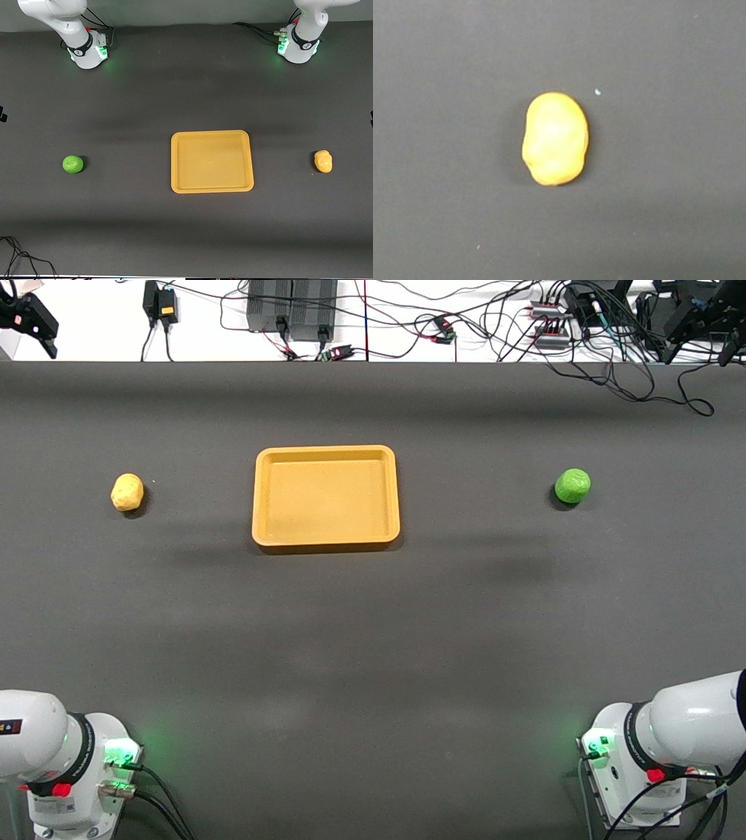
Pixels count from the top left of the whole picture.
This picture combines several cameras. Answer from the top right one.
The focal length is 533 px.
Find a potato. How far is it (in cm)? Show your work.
Location: (554, 139)
Opposite edges: (549, 185), (562, 92)
Size in the image = √((562 − 549)² + (185 − 92)²) = 94 px
True size ≈ 9.4 cm
Distance = focal length × true size / size in the image = 533 × 9.4 / 94 = 53.3 cm
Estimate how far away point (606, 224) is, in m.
0.579
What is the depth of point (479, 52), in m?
0.568
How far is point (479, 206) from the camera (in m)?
0.584
